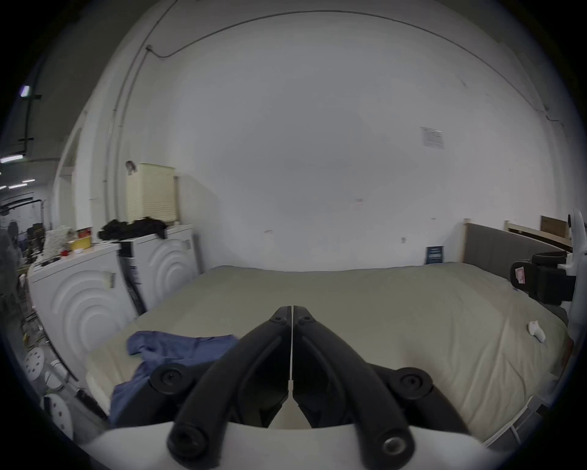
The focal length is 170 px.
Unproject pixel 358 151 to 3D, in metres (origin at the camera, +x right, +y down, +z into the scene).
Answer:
(0.438, -0.575, 1.041)

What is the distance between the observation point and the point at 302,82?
98.9 cm

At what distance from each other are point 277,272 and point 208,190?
834mm

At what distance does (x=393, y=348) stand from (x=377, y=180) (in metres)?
1.01

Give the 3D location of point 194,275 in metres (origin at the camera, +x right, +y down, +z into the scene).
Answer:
(-0.764, 0.302, 1.170)

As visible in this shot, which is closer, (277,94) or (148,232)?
(148,232)

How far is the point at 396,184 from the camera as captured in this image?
104.0cm

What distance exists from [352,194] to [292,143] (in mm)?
539

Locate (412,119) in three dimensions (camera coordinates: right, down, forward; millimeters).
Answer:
(906, -884, 921)

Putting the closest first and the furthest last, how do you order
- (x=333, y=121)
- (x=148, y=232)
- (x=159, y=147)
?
(x=148, y=232)
(x=333, y=121)
(x=159, y=147)

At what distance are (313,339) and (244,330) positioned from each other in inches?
23.58

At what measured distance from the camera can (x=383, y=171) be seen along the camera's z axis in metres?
1.04

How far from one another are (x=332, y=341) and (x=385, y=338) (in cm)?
56.8

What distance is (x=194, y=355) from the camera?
408 mm

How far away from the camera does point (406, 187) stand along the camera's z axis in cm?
103.2

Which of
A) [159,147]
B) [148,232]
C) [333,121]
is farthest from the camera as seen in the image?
[159,147]

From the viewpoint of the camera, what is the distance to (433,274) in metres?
0.84

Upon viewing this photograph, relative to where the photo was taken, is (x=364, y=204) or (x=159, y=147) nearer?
(x=364, y=204)

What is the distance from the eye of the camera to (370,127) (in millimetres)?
992

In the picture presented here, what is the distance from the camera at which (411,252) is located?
109.6 cm

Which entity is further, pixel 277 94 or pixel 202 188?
pixel 202 188

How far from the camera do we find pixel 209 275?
3.497 feet

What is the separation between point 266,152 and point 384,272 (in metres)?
1.14
